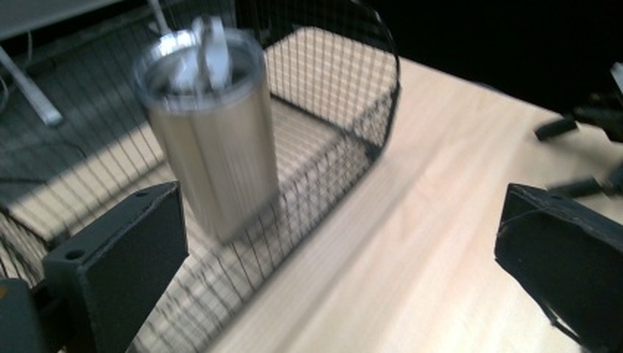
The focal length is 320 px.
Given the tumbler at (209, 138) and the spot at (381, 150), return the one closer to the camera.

the tumbler at (209, 138)

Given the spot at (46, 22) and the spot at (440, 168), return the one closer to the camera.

the spot at (440, 168)

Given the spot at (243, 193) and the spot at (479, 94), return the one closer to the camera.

the spot at (243, 193)

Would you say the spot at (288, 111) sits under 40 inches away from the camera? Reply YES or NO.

YES

